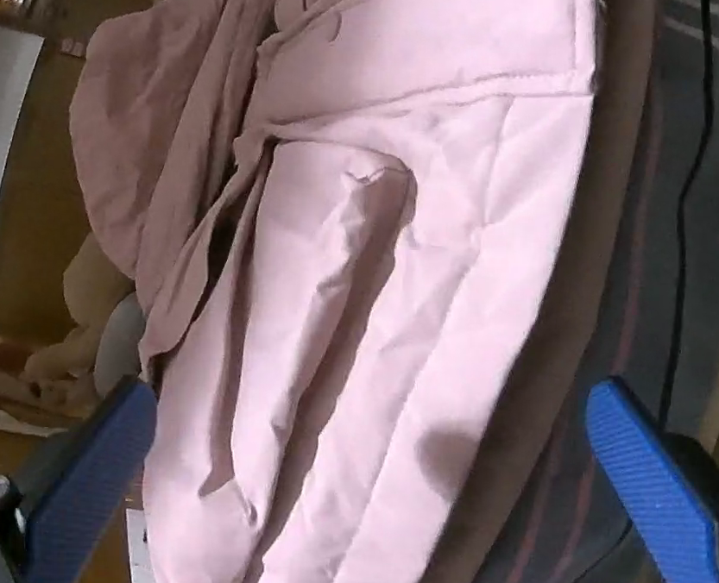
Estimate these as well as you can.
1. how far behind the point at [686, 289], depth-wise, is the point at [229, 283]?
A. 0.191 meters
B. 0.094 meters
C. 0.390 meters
B.
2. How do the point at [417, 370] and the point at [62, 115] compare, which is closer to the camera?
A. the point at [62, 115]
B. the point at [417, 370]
B.
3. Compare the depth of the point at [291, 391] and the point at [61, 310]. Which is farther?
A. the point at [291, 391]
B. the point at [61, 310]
B.
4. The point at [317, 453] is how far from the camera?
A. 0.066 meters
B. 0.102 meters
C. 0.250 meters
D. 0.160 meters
D.
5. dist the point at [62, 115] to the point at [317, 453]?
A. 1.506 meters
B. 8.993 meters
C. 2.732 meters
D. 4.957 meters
A.
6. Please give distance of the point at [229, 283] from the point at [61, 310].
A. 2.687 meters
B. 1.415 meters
B.
